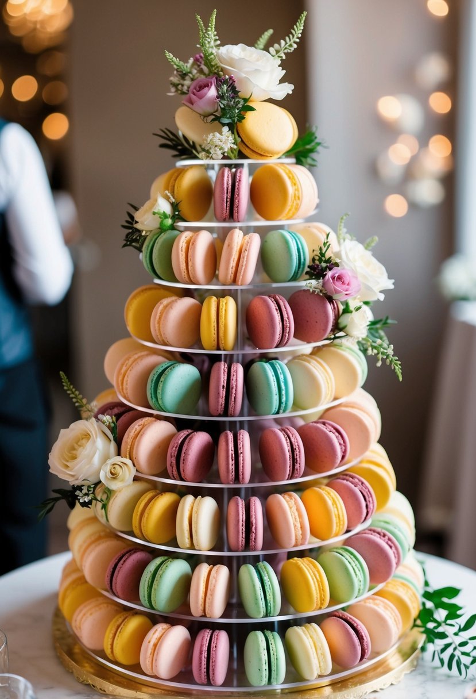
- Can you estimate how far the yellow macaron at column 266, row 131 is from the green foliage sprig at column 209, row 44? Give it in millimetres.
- ~83 millimetres
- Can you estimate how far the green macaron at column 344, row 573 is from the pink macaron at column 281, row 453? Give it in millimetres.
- ~107 millimetres
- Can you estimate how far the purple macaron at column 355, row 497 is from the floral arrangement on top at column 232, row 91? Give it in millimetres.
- ~335 millimetres
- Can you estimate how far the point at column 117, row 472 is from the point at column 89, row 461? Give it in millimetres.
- ~24 millimetres
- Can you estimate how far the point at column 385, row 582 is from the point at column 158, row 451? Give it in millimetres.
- ~212 millimetres
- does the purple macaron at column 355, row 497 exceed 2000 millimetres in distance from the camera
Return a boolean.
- false
